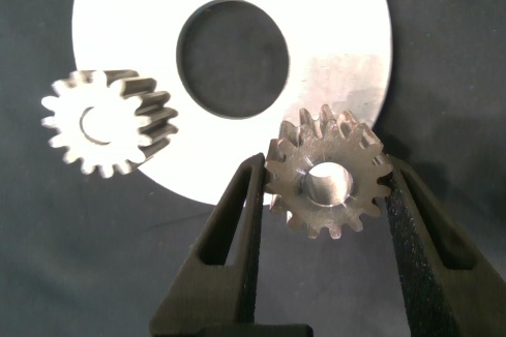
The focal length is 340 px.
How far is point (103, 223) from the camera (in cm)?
18.7
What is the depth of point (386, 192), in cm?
10.9
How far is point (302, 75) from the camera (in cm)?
15.4
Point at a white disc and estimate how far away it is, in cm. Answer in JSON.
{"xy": [127, 22], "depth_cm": 14.7}
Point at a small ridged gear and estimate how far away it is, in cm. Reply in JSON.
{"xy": [330, 140], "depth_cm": 10.4}
